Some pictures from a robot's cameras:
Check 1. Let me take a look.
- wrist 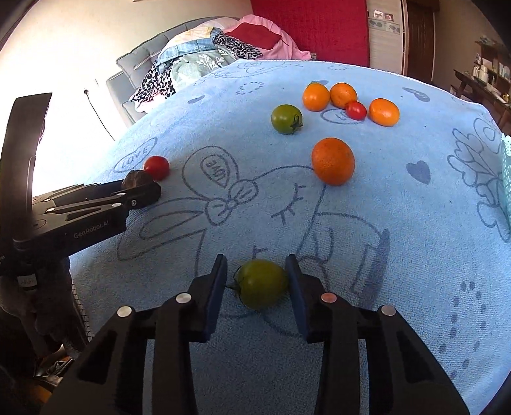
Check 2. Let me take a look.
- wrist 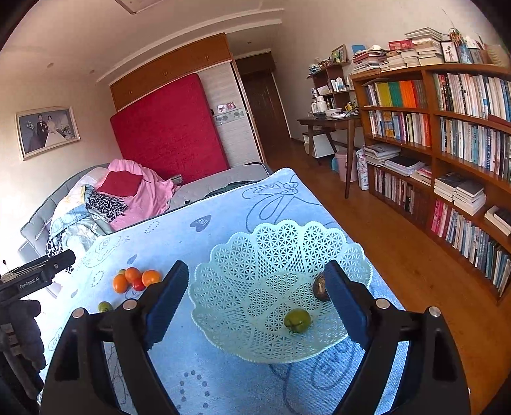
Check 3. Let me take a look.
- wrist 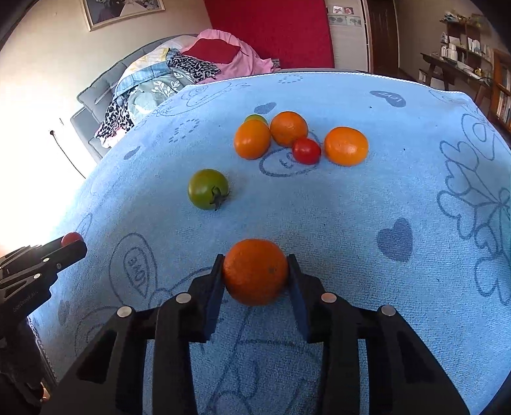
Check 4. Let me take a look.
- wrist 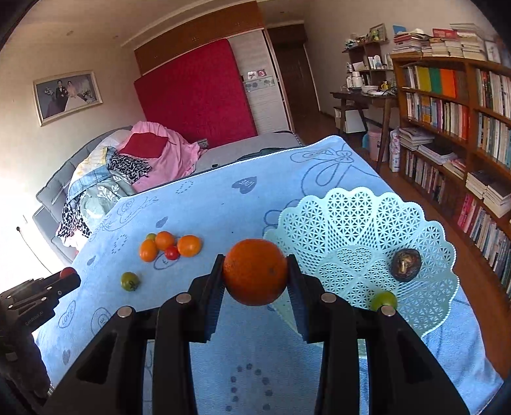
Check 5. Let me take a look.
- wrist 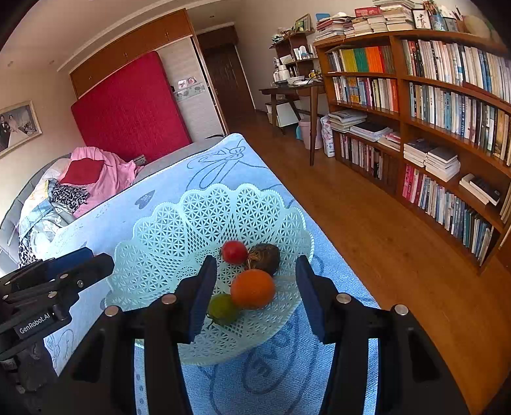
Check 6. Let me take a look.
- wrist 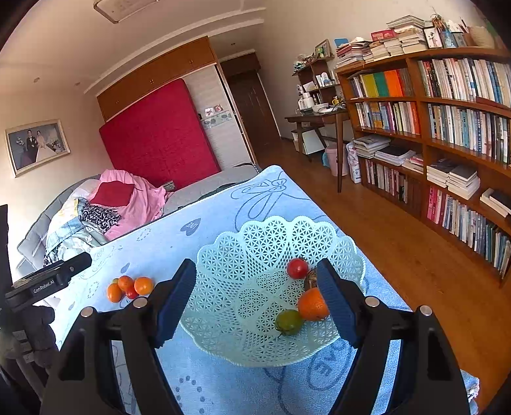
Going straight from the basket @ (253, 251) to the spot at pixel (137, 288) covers 9.5 inches.
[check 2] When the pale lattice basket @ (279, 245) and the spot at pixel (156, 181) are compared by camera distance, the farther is the spot at pixel (156, 181).
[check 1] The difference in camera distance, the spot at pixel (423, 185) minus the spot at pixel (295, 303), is 2.1 inches.
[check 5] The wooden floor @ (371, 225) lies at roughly 41.9 inches from the camera.
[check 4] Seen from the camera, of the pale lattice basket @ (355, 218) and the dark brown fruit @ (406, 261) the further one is the pale lattice basket.
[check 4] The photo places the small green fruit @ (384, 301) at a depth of 5.8 inches.
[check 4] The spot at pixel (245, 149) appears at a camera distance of 75.9 inches.
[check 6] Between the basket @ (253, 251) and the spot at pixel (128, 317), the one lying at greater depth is the basket @ (253, 251).
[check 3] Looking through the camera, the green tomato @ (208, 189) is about 6.1 inches away.
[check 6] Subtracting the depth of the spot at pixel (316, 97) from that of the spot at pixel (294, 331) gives -75.8 inches.
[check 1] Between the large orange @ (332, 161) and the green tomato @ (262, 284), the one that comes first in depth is the green tomato.
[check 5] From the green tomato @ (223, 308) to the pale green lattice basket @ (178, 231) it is 5.4 inches.
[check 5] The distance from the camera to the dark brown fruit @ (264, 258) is 7.3 inches.
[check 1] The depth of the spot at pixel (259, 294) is 4.0 inches.
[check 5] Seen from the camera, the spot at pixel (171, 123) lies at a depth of 105.9 inches.
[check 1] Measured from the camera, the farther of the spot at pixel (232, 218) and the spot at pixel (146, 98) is the spot at pixel (146, 98).
